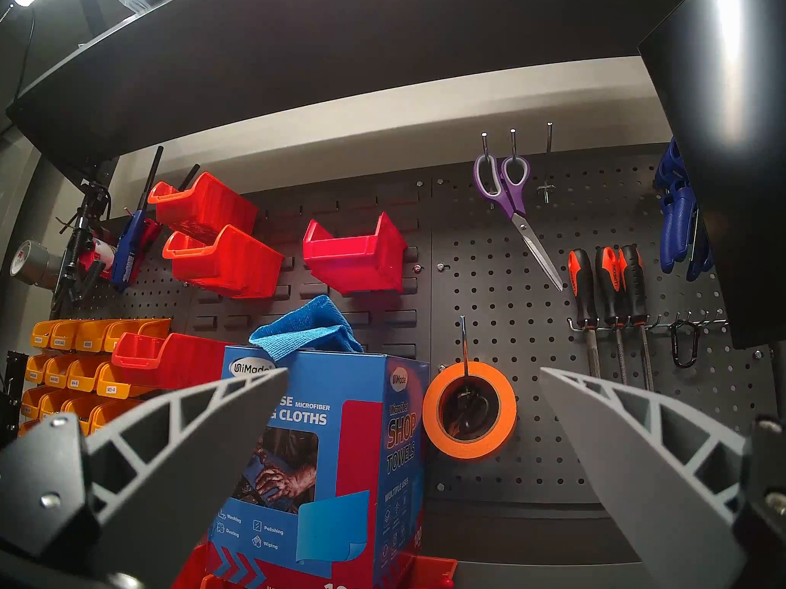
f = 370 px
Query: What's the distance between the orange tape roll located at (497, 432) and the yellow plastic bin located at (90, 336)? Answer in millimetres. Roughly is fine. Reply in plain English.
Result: My estimate is 730 millimetres.
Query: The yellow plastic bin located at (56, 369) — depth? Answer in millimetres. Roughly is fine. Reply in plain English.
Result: Roughly 627 millimetres.
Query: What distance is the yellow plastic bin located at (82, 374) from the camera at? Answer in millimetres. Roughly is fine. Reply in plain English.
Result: Its depth is about 609 millimetres.
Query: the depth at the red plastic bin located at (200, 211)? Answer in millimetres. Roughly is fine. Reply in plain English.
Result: About 549 millimetres from the camera.
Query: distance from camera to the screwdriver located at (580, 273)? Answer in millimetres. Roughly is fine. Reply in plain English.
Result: The screwdriver located at (580, 273) sits about 474 millimetres away.
